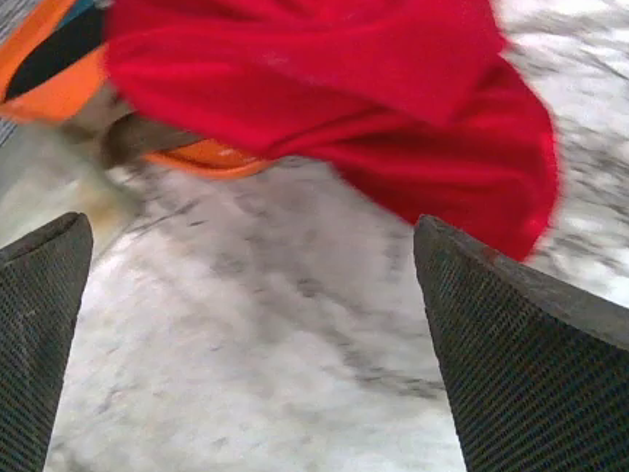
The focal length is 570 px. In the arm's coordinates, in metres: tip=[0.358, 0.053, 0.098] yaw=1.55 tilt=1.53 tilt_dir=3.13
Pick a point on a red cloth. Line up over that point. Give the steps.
Red cloth: pixel (287, 47)
Where the gripper would land: (295, 351)
Offset right in the picture ≈ 0.014 m
Offset up in the picture ≈ 0.086 m
Picture right, in the arm's axes = (cos(yaw), sin(yaw)) = (cos(1.55), sin(1.55)) = (0.021, 1.000)
Picture up, in the arm's axes = (-sin(yaw), cos(yaw)) = (-1.000, 0.021)
Move = offset right · picture right + offset up · picture up = 0.014 · (0.021, 1.000) + 0.086 · (-1.000, 0.021) = (-0.086, 0.016) m
Goal = tip + move = (0.358, 0.053) + (-0.086, 0.016) = (0.272, 0.069) m
Length of the move = √((-0.086)² + 0.016²) = 0.087 m
Lined up to begin with (within 0.02 m)? 0.087 ≥ 0.02, so no
